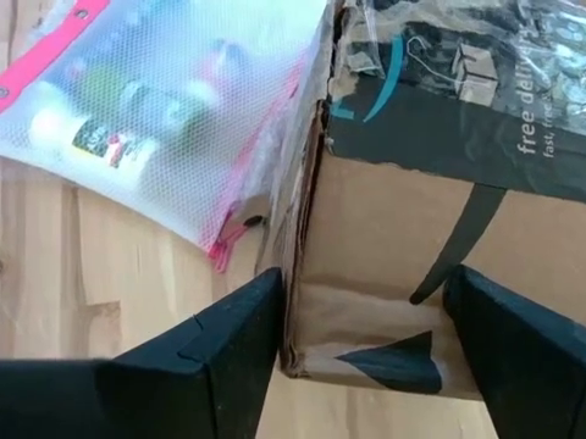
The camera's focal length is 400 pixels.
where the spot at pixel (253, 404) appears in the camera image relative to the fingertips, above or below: below
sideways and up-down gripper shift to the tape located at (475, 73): 31 mm to the right; 57 mm up
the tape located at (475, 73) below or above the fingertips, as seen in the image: above
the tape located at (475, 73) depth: 114 mm
